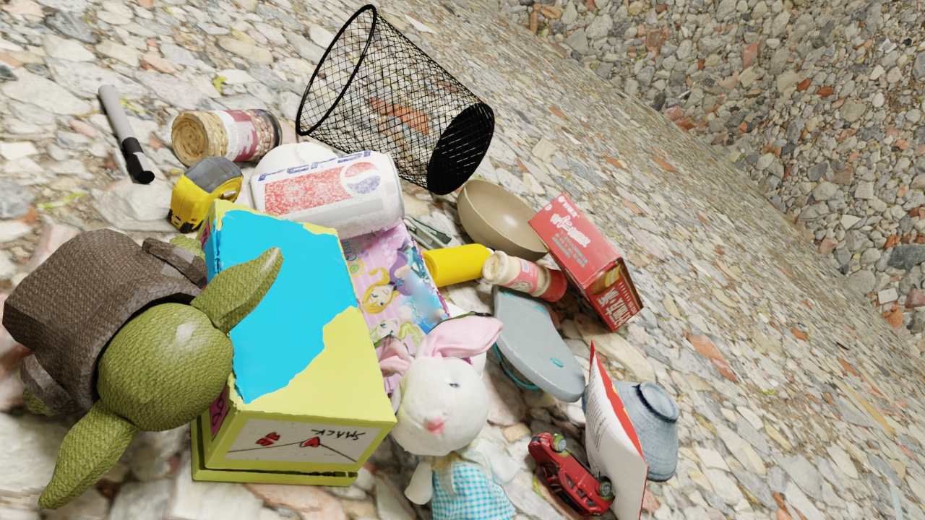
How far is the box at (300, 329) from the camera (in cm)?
51.4
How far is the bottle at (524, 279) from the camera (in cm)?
80.5
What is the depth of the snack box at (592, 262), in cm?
86.6
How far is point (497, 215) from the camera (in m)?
0.90
